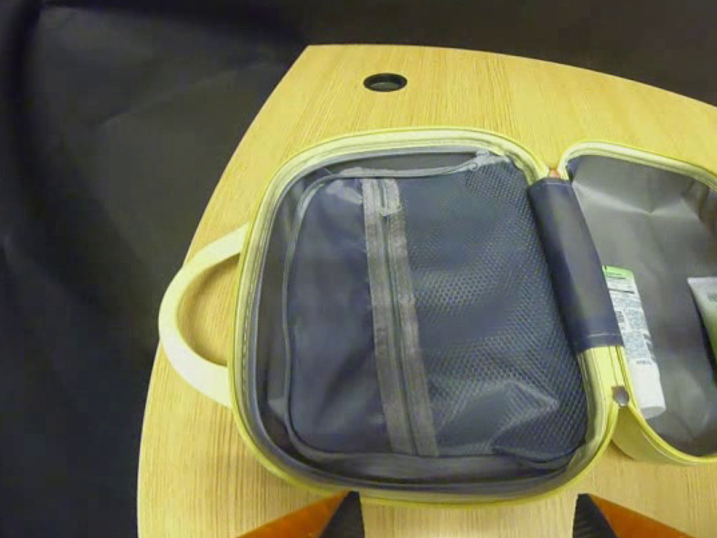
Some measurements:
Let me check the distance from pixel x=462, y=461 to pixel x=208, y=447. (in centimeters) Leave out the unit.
18.6

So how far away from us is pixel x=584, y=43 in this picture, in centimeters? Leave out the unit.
51.5

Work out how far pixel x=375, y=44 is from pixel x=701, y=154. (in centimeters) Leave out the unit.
54.3

